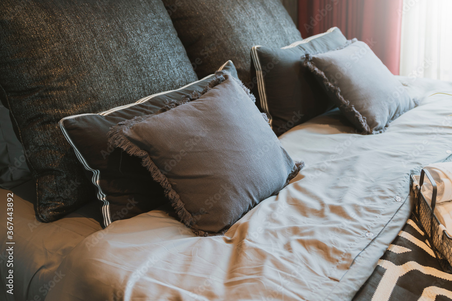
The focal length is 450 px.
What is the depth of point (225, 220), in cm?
108.4
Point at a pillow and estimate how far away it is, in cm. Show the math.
Pixel: (210, 155)
Edges: (122, 122), (286, 184)
Apparent span = √((286 - 122)² + (184 - 122)²) = 175 px
Physical span ≈ 42.8 cm
Depth = focal length × physical span / apparent span = 450 × 42.8 / 175 = 110.1 cm
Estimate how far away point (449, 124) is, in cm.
146.3
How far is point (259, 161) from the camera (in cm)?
115.4
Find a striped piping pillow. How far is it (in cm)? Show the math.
Pixel: (118, 164)
Edges: (103, 225), (226, 62)
Apparent span = √((226 - 103)² + (225 - 62)²) = 204 px
Physical span ≈ 52.2 cm
Depth = focal length × physical span / apparent span = 450 × 52.2 / 204 = 115.1 cm
